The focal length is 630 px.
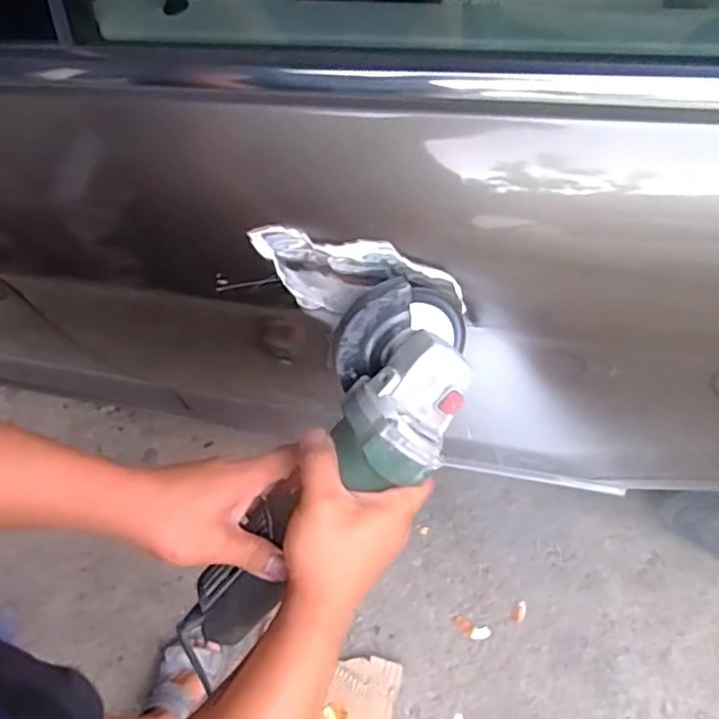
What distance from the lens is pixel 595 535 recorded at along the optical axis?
4.095 ft

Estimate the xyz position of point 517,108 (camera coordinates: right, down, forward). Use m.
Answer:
(0.096, -0.153, 0.381)

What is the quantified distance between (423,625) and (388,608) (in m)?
0.070

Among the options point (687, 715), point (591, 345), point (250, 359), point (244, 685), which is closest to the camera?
point (244, 685)

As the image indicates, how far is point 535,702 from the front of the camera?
1.111 metres

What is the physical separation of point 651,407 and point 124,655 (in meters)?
1.071

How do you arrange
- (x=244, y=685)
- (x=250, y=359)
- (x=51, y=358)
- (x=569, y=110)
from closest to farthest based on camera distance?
(x=244, y=685) → (x=569, y=110) → (x=250, y=359) → (x=51, y=358)

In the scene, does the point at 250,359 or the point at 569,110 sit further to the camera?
the point at 250,359

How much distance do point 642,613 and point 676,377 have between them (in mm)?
817

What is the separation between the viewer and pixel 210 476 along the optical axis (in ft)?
1.335

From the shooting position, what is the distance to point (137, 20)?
17.48 inches

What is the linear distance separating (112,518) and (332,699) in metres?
0.913

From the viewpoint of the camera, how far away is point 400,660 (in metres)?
1.143

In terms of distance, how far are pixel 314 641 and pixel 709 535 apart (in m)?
0.973

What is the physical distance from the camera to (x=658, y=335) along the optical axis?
0.527 meters

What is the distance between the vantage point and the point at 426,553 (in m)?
1.240

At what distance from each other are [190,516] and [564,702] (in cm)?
100.1

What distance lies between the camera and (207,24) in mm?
436

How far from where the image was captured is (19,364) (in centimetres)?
101.1

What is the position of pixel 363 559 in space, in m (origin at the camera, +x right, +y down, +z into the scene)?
(0.002, 0.124, 0.390)

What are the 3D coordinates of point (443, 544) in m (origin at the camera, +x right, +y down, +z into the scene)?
(0.168, 0.369, 1.251)

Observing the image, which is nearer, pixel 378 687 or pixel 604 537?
pixel 378 687

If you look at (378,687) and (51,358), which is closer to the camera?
(51,358)
